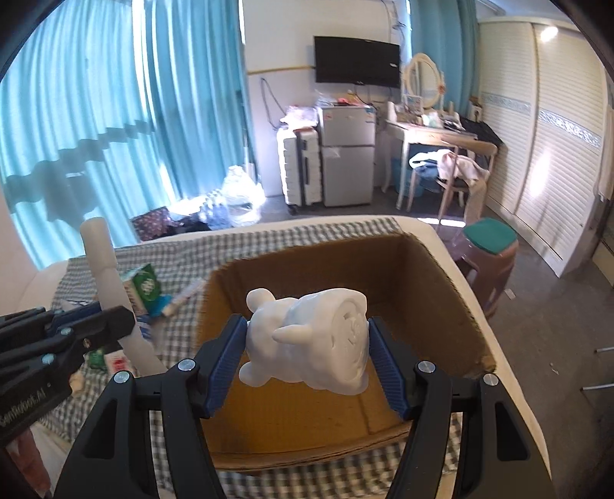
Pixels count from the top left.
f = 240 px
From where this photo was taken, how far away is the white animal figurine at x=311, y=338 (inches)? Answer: That's 3.2 in.
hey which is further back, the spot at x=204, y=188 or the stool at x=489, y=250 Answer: It's the spot at x=204, y=188.
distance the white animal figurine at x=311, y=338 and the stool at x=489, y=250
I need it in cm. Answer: About 88.9 cm apart.
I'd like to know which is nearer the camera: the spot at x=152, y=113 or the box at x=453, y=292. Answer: The box at x=453, y=292.
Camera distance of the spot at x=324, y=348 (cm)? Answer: The depth is 8.0 cm.
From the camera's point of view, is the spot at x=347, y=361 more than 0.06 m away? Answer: Yep.
